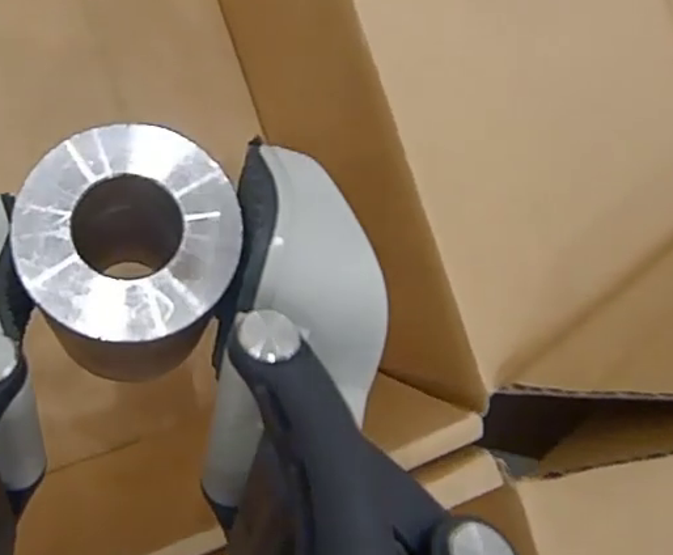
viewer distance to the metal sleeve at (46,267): 9.5 centimeters.
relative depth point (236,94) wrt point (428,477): 4.6 centimeters.
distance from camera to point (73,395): 18.8 centimeters.
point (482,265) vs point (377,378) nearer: Point (482,265).
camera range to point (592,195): 20.8 centimeters.
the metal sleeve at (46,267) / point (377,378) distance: 11.6 centimeters.
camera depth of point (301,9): 16.5 centimeters.
